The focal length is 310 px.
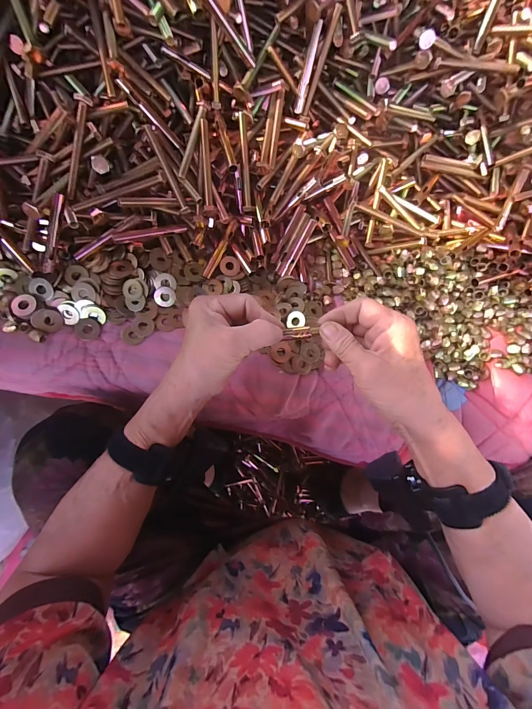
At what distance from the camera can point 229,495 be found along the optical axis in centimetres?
72.8

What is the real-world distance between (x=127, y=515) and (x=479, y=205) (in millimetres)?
569

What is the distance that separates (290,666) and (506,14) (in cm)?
69.8

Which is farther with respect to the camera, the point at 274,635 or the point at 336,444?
the point at 336,444

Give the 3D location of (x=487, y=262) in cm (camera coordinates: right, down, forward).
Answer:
(29.5, -12.3, 40.7)

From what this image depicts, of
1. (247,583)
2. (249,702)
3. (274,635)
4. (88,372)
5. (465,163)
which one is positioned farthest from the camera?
(465,163)

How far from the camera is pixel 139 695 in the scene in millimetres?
201

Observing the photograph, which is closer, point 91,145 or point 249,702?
point 249,702

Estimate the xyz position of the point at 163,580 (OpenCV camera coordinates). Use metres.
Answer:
(-0.115, 0.254, 0.344)

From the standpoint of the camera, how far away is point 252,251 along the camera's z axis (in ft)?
1.26

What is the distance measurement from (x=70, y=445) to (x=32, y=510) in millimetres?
67

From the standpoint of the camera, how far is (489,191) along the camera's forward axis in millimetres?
430

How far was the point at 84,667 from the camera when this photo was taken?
204 millimetres

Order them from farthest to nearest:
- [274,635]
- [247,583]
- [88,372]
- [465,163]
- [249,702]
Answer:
1. [465,163]
2. [88,372]
3. [247,583]
4. [274,635]
5. [249,702]

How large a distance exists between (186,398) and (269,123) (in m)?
0.35

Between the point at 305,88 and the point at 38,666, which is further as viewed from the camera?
the point at 305,88

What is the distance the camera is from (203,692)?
0.20 meters

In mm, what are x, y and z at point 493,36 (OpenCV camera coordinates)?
(273, -383, 368)

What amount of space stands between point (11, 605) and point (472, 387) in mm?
511

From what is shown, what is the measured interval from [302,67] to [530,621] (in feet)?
1.92

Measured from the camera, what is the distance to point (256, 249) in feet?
1.24

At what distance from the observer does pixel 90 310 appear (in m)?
0.35

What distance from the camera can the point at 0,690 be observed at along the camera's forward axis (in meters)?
0.17
